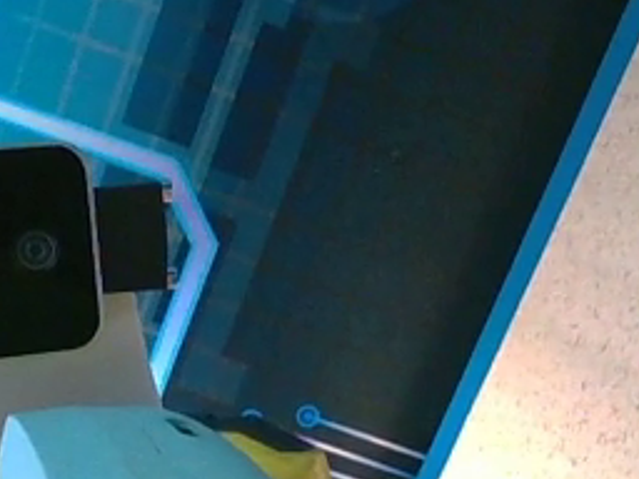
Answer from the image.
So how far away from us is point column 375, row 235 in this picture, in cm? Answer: 73.0
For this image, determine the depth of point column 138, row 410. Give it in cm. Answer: 10.2
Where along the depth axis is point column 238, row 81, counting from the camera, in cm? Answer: 69.8
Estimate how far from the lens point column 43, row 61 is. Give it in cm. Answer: 67.7
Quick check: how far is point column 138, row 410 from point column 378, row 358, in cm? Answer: 65.1
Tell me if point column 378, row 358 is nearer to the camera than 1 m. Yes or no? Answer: Yes
